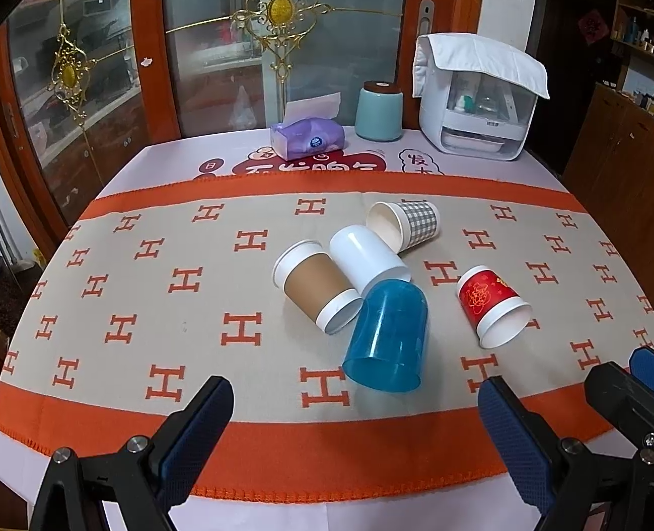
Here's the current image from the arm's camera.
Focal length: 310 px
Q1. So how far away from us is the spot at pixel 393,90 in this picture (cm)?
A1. Approximately 62.0 cm.

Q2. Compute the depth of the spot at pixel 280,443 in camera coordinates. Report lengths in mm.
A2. Approximately 249 mm.

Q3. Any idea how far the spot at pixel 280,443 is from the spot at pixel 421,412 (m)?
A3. Approximately 0.139 m.

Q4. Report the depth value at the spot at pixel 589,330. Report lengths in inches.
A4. Approximately 12.6 in.

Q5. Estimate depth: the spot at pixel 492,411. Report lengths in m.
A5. Approximately 0.090 m.

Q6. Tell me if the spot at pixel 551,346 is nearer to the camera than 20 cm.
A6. Nope.

